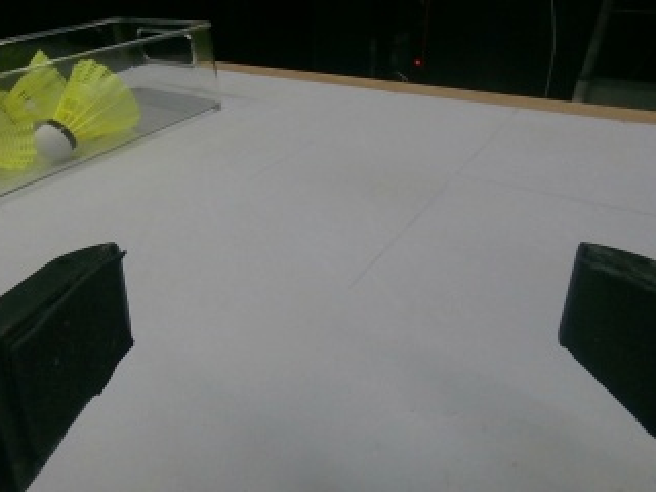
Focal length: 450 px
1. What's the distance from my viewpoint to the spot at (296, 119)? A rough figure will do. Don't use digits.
four hundred one millimetres
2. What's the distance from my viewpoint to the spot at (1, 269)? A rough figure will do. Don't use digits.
two hundred thirty millimetres
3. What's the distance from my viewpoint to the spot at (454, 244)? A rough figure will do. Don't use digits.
two hundred thirty-eight millimetres
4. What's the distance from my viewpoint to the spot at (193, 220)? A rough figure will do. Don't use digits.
two hundred sixty-six millimetres
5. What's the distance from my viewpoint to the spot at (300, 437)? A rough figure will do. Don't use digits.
one hundred forty-nine millimetres
